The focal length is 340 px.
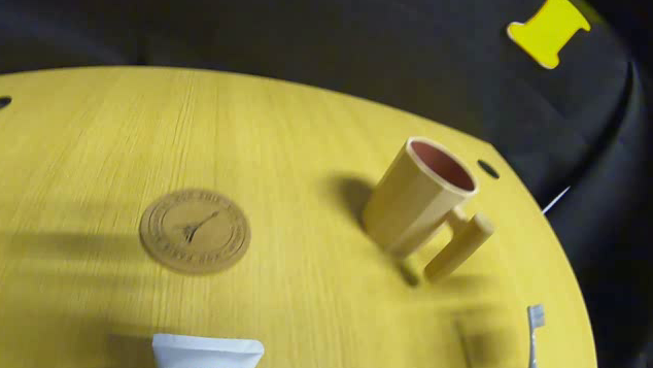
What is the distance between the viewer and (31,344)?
116 mm

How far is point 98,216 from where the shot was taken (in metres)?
0.216

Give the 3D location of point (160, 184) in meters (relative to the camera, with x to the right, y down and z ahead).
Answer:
(-0.147, -0.004, 0.270)

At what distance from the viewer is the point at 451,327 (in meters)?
0.277

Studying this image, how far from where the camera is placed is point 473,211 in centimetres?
46.2

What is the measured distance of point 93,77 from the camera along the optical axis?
395mm

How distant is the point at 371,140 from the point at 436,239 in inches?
7.60

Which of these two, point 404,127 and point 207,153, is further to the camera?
point 404,127

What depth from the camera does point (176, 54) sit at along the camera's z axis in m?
0.440

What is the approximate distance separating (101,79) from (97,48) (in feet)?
0.207

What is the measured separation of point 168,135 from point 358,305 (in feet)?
0.904

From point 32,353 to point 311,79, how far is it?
0.551 m

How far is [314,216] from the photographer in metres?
0.313

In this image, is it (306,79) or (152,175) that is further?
(306,79)

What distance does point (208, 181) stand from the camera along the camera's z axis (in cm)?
29.5

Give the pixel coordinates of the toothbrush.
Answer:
[531, 364]

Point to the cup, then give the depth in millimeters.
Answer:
(418, 196), 260 millimeters

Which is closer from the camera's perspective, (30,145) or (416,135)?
(30,145)

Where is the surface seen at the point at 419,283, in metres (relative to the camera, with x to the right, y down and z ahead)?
(0.096, 0.100, 0.301)

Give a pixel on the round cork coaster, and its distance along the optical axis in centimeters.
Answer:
(196,232), 24.3 centimeters
